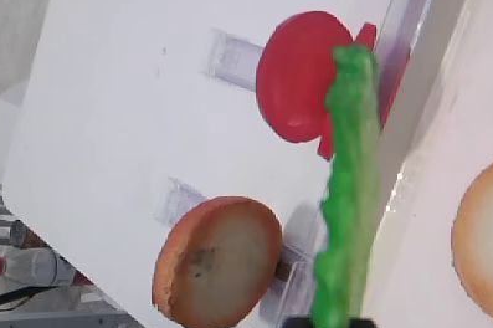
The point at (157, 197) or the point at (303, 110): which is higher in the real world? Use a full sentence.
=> The one that's higher is the point at (303, 110).
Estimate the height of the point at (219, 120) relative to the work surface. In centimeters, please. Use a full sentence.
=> Measured up from the work surface, the point at (219, 120) is at 0.0 cm.
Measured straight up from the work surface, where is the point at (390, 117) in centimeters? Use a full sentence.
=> Relative to the work surface, the height of the point at (390, 117) is 2.5 cm.
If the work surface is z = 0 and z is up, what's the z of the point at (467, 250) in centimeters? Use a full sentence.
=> Measured up from the work surface, the point at (467, 250) is at 1.9 cm.
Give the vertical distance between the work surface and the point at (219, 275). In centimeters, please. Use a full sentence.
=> Relative to the work surface, the height of the point at (219, 275) is 6.3 cm.
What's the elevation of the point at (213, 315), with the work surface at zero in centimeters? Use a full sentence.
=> Relative to the work surface, the height of the point at (213, 315) is 5.8 cm.
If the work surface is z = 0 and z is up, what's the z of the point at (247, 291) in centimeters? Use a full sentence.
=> The point at (247, 291) is 3.2 cm above the work surface.
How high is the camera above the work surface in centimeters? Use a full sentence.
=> The lens's height over the work surface is 33.9 cm.
